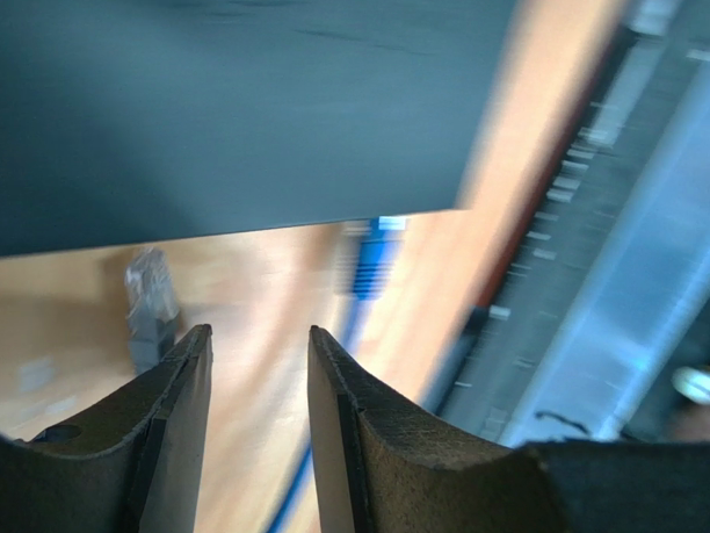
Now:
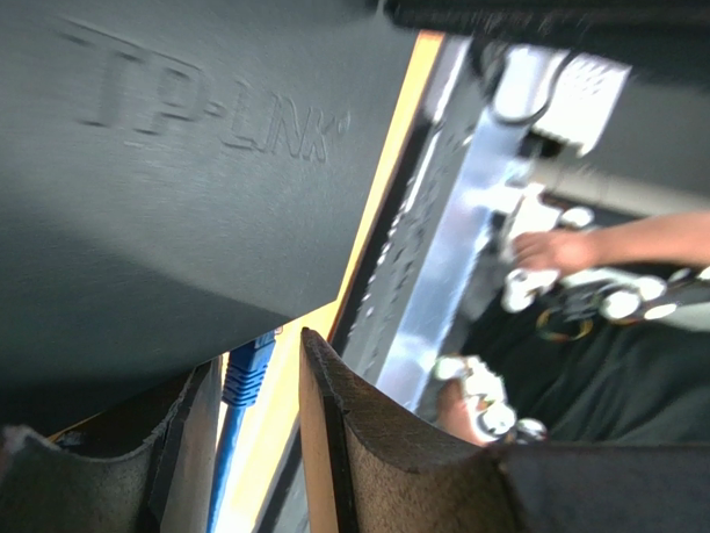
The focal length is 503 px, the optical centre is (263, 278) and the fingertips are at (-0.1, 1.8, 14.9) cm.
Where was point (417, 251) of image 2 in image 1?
[624, 196]
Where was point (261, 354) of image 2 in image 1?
[377, 244]
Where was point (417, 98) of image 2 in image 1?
[610, 4]
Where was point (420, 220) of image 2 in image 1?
[623, 156]
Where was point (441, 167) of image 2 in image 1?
[656, 92]
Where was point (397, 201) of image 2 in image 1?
[579, 128]
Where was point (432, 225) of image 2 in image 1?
[641, 165]
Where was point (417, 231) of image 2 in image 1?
[619, 171]
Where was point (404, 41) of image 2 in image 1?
out of view
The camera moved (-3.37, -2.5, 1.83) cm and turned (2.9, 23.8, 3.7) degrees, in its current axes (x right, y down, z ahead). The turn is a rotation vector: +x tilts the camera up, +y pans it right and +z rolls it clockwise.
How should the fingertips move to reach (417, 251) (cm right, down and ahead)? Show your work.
Same point in image 1: (624, 196)
Lens distortion: small
Without the rotation = (624, 196) rotated by (-2.9, -23.8, -3.7) degrees = (364, 221)
Disparity in x = 364 - 417 = -53 px
Pixels from centre = 364 - 263 = 101 px
Depth = (focal length * move right - pixels from centre * move ahead) / disparity = (503 * (-3.37) - 101 * 1.83) / (-53) = (-1695.11 - 184.83) / (-53) = -1879.94 / (-53) = 35.5 cm
Right of the camera = (x - centre x) * depth / focal length = (417 - 263) * 35.5 / 503 = 10.9 cm
Down from the camera = (y - centre y) * depth / focal length = (251 - 278) * 35.5 / 503 = -1.9 cm
From the fingertips = (right, down, depth) - fingertips = (10.9, -1.9, 35.5) - (-0.1, 1.8, 14.9) = (11.0, -3.7, 20.6) cm
Between the fingers? no
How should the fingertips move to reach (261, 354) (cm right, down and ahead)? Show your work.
Same point in image 1: (377, 244)
Lens distortion: small
Without the rotation = (377, 244) rotated by (-2.9, -23.8, -3.7) degrees = (163, 270)
Disparity in x = 163 - 261 = -98 px
Pixels from centre = 163 - 263 = -100 px
Depth = (focal length * move right - pixels from centre * move ahead) / disparity = (503 * (-3.37) - (-100) * 1.83) / (-98) = (-1695.11 - (-183)) / (-98) = -1512.11 / (-98) = 15.4 cm
Right of the camera = (x - centre x) * depth / focal length = (261 - 263) * 15.4 / 503 = -0.1 cm
Down from the camera = (y - centre y) * depth / focal length = (354 - 278) * 15.4 / 503 = 2.3 cm
From the fingertips = (right, down, depth) - fingertips = (-0.1, 2.3, 15.4) - (-0.1, 1.8, 14.9) = (0.0, 0.5, 0.5) cm
Between the fingers? yes
